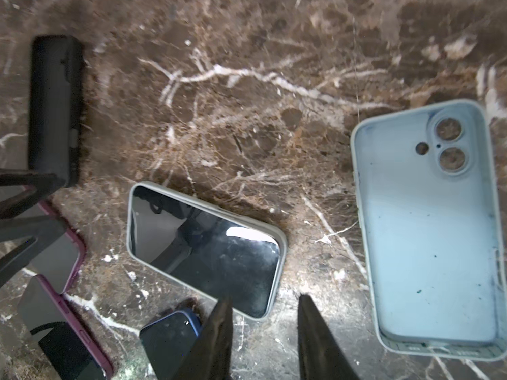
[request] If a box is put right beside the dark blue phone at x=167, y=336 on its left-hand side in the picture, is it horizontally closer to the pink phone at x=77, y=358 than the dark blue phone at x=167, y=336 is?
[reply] Yes
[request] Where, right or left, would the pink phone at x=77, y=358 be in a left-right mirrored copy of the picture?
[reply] Right
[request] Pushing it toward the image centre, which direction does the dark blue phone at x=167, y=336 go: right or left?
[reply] Right
